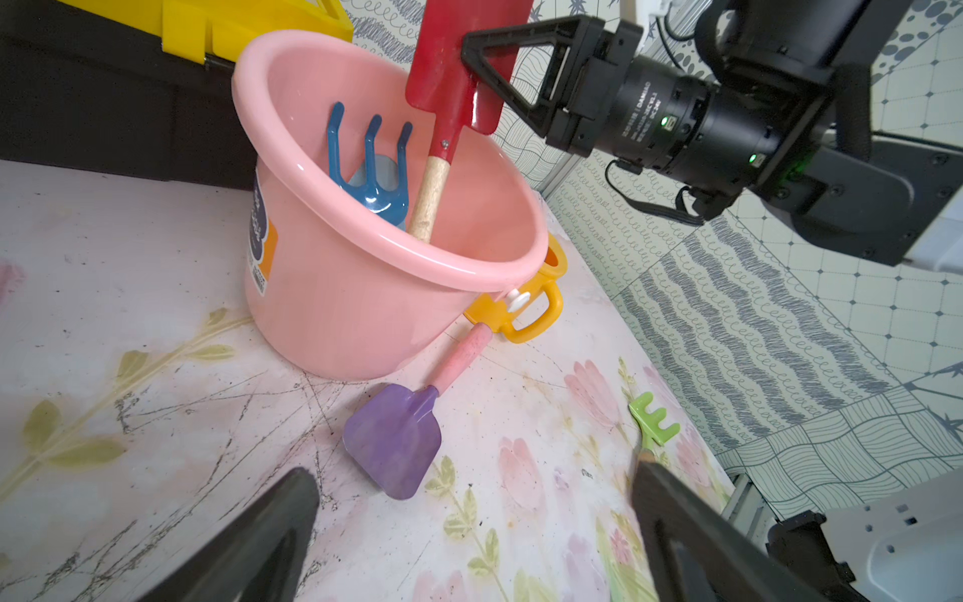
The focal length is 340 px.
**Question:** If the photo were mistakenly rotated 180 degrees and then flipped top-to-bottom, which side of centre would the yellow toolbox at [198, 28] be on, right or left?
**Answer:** right

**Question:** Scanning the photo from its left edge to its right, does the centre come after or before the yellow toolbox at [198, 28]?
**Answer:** after

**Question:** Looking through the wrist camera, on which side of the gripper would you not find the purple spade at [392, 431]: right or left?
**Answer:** right

